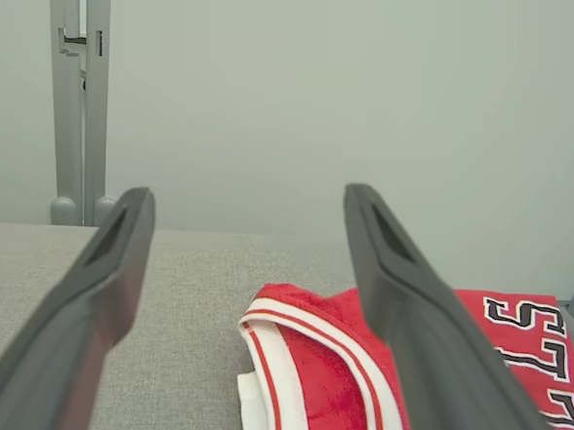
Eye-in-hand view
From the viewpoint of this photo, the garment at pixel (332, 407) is 28.0 centimetres away.
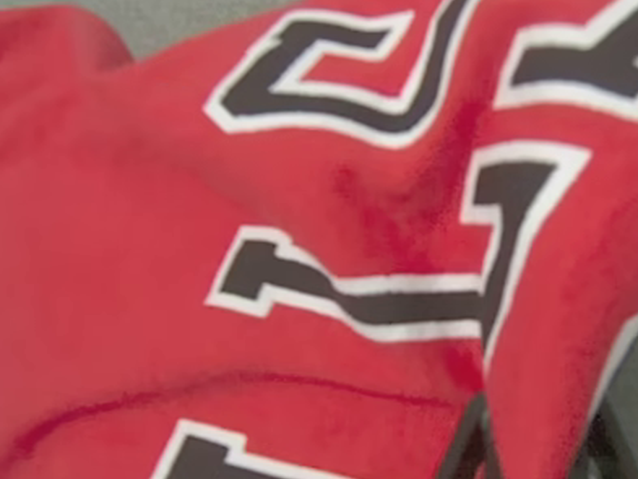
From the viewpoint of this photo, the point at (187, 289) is 13.1 centimetres away.
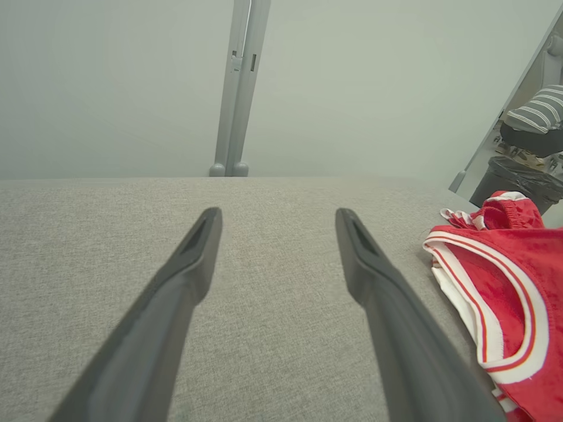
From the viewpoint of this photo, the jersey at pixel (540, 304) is 26.1 centimetres away.
